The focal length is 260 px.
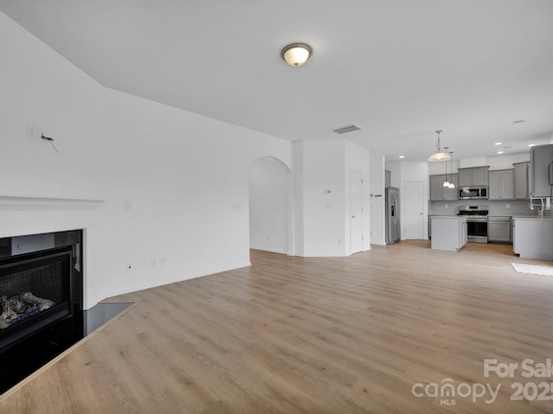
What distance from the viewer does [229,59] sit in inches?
114

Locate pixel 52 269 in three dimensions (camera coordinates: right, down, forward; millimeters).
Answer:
(-2447, 680, 2824)

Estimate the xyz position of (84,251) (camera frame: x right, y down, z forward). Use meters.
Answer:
(-2.35, 0.55, 3.18)

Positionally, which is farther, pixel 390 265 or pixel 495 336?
pixel 390 265

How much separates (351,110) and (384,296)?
2986 millimetres

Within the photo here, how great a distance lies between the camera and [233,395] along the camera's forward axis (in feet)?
5.59

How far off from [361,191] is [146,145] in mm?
5491

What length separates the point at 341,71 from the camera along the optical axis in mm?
3168

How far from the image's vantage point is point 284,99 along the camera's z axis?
3988mm

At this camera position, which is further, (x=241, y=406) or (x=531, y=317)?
(x=531, y=317)

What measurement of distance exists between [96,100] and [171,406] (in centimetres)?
356

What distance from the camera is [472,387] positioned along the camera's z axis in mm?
1795

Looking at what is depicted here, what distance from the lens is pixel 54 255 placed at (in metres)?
2.80

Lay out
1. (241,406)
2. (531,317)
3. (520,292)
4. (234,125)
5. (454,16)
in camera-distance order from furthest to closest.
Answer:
(234,125) > (520,292) > (531,317) > (454,16) > (241,406)

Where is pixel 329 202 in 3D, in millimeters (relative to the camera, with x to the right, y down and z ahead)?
(1287, -110, 6463)

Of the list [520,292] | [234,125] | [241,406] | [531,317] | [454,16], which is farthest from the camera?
[234,125]

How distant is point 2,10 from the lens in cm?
218

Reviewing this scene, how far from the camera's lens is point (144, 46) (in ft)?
8.74

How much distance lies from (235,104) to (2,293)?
3.52 meters

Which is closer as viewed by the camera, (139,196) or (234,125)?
(139,196)

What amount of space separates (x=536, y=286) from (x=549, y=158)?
324cm

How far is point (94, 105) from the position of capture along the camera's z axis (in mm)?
3329

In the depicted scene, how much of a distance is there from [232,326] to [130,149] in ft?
9.33
